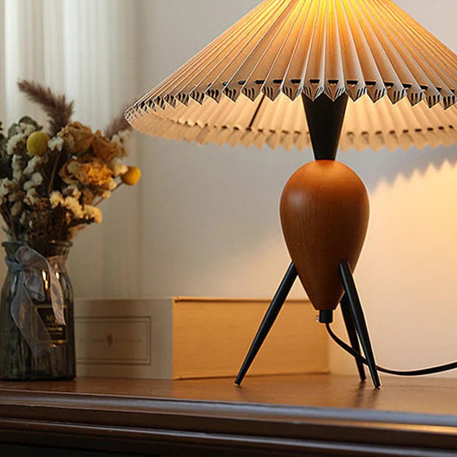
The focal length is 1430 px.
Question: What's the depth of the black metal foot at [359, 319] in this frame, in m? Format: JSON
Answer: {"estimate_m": 1.371}

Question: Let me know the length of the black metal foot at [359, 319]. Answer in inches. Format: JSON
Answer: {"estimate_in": 5.0}

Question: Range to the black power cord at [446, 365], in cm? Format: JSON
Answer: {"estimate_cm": 146.0}

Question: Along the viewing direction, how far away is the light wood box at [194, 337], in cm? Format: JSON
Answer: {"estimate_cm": 156.2}

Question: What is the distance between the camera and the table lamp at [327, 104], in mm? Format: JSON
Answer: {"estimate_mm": 1434}

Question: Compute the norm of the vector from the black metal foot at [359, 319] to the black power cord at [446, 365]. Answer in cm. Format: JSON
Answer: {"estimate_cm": 14.1}

